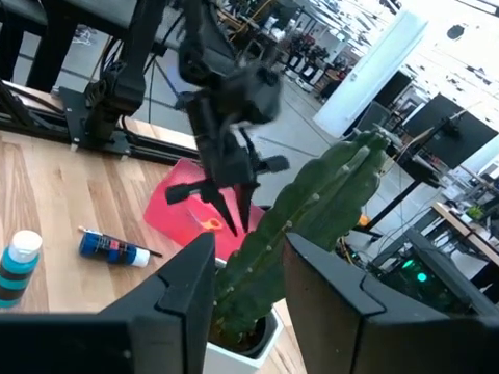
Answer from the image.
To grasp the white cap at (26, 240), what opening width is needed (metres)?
I'd estimate 0.026 metres.
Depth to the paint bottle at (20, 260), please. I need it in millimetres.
Estimated at 346 millimetres.
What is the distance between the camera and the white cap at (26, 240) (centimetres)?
Its depth is about 34.7 centimetres.
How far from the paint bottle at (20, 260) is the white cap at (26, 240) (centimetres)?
It comes to 2.1 centimetres.
